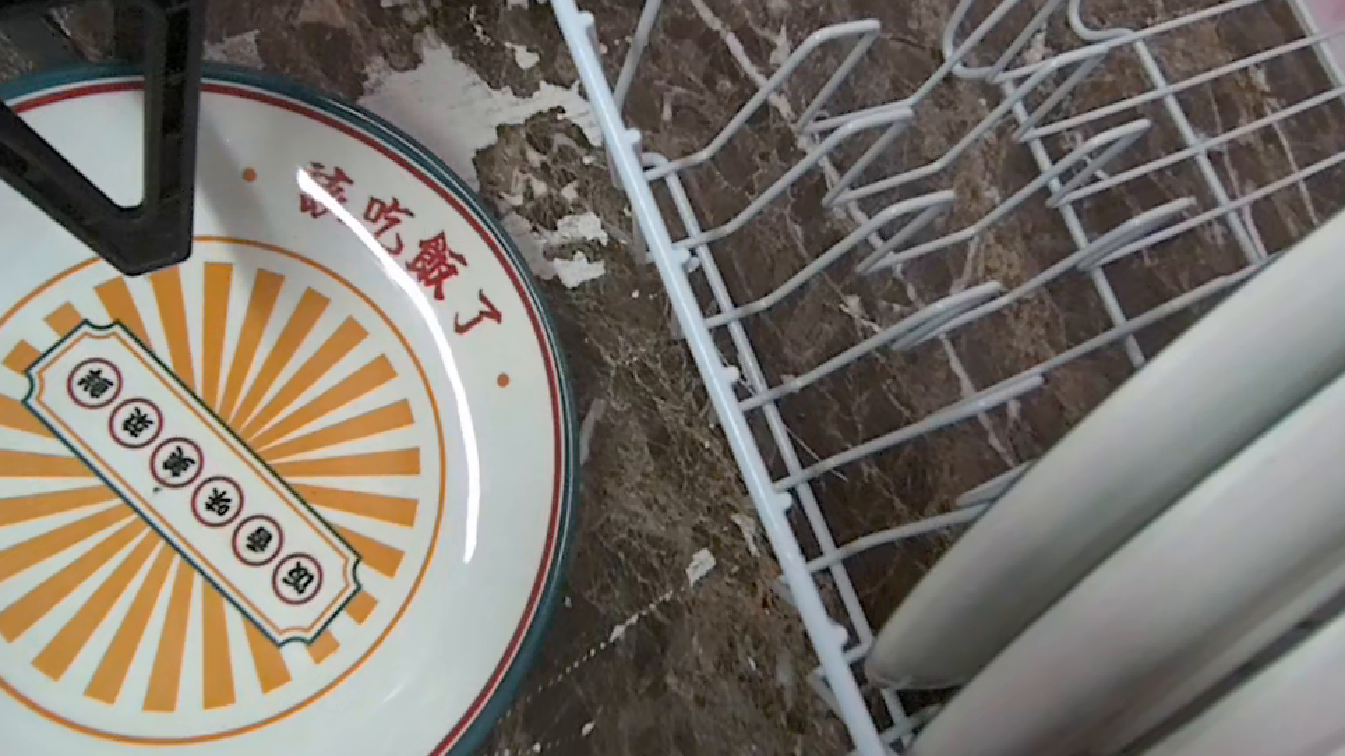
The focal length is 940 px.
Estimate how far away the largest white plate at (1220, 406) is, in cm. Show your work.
Actual size ≈ 2.1 cm
Edge pixels: (1172, 344), (1249, 443)
Size in the image = √((1249 - 1172)² + (443 - 344)²) = 125 px
Distance = focal length · actual size / size in the image = 940 · 2.1 / 125 = 15.8 cm
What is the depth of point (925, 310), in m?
0.34
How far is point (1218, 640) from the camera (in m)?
0.17
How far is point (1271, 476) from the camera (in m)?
0.16
